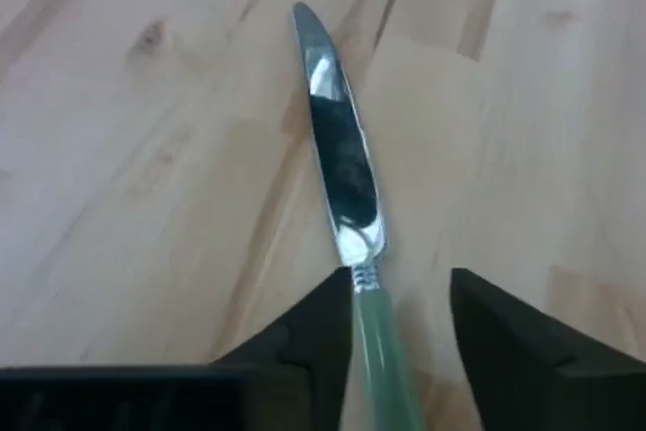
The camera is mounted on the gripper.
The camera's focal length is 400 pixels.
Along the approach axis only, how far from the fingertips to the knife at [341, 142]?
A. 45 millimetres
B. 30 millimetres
A.
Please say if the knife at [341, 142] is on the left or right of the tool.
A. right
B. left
B.
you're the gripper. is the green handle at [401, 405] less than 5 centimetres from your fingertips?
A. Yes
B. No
A.
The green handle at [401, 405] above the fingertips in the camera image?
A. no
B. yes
A.
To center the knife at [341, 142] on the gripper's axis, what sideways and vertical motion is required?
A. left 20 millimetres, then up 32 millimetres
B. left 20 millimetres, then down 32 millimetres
A.
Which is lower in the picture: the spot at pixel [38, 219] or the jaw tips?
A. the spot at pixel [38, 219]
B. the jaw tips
B.
